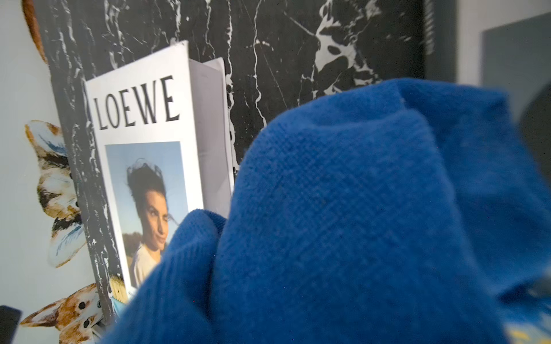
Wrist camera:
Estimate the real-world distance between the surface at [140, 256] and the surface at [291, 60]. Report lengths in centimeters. Estimated: 25.0 centimeters.
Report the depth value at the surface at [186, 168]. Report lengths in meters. 0.157 meters.
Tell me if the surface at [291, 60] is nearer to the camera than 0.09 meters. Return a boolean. false
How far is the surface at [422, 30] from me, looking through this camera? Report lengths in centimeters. The depth is 11.3 centimeters.
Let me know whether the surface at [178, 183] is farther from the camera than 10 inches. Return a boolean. false
